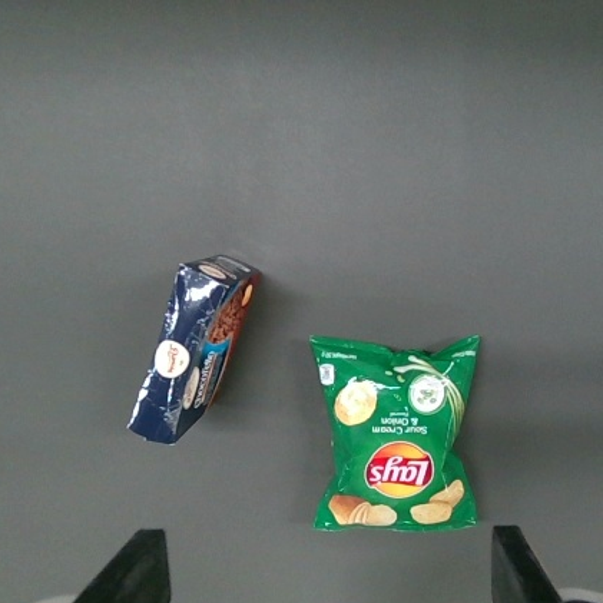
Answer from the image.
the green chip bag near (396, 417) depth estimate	51.9cm.
